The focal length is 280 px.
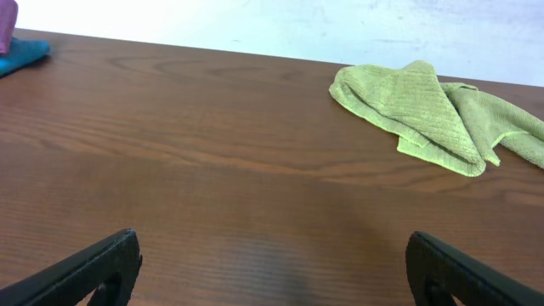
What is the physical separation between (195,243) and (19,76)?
0.45 m

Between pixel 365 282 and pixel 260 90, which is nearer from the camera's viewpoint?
pixel 365 282

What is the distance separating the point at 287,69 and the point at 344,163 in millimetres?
270

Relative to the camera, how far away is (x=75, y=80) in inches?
18.07

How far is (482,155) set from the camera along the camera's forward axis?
0.34 meters

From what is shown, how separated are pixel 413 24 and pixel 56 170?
25.61 inches

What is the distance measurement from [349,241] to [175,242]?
16.7 cm

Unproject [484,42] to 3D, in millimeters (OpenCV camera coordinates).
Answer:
(442, -224, 563)

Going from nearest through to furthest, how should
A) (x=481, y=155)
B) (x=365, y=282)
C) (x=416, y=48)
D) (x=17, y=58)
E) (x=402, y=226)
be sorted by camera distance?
(x=365, y=282) → (x=402, y=226) → (x=481, y=155) → (x=17, y=58) → (x=416, y=48)

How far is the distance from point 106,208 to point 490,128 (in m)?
0.50

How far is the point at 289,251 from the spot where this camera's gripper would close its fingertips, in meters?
0.17

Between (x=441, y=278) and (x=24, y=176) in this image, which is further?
(x=24, y=176)

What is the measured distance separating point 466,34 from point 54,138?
0.74 meters

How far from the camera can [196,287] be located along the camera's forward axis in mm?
227

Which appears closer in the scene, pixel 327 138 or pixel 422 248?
pixel 422 248

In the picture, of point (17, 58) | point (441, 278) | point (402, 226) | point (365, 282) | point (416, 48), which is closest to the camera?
point (441, 278)

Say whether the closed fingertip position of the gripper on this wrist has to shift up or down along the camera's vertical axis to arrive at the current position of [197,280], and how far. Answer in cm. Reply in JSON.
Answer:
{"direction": "down", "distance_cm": 7.4}

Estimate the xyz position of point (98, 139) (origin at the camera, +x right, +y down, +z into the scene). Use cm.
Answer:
(-22.0, -1.5, 35.2)

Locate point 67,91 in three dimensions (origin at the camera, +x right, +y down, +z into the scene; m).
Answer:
(-0.318, -0.095, 0.431)

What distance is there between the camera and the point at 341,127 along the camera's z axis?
41.2 centimetres

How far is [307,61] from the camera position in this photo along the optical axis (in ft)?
1.91

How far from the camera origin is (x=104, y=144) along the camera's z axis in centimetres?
34.5

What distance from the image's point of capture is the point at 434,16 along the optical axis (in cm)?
54.4

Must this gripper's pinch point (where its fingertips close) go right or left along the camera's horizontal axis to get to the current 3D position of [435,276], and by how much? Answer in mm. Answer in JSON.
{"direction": "right", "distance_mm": 48}

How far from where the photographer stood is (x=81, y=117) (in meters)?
0.38

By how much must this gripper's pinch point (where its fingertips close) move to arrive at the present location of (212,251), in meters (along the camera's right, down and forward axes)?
(-0.052, 0.056, 0.157)

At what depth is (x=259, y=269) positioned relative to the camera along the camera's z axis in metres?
0.24
